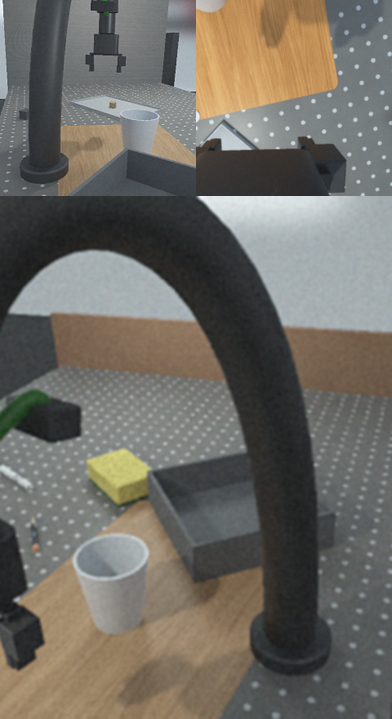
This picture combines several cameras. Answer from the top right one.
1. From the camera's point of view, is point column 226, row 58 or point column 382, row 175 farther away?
Point column 382, row 175.
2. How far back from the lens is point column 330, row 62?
Approx. 316 mm.
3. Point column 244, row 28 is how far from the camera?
Approx. 289 mm.
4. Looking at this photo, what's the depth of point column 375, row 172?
Approx. 361 mm.
